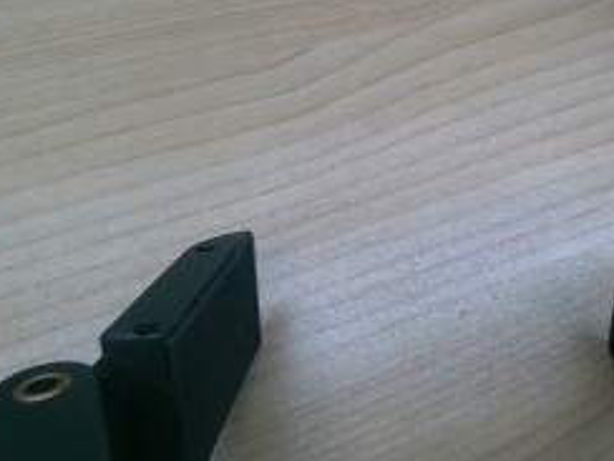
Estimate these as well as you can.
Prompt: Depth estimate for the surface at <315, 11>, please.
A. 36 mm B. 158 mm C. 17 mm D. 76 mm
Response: B

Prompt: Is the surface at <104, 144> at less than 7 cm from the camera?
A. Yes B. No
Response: B

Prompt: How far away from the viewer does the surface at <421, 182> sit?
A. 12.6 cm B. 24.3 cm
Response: A

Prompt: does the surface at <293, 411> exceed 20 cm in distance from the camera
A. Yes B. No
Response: B

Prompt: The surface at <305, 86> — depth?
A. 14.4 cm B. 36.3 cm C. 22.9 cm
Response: A

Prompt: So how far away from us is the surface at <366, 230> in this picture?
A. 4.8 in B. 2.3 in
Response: A

